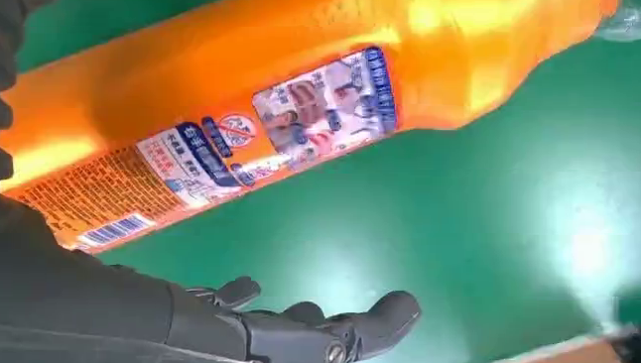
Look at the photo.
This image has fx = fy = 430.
How far back from the lens is point (420,289) in cm?
Answer:
~43.7 centimeters
What's the camera depth reading for point (192,0) in cm?
Answer:
~20.7 centimeters
Find the depth of point (136,250). (Unit: cm)
Answer:
~32.8 centimeters
Which has the lower depth value, point (308,178) or point (371,289)?
Answer:
point (308,178)
Depth estimate for point (335,306), please. (Unit: cm)
Answer:
~43.8 centimeters
Looking at this photo, what's the depth of point (345,304) in cm?
Answer:
~43.9 centimeters
Length of the straight line joining point (420,289) and point (335,306) in cm?
Answer:
~8.8 centimeters
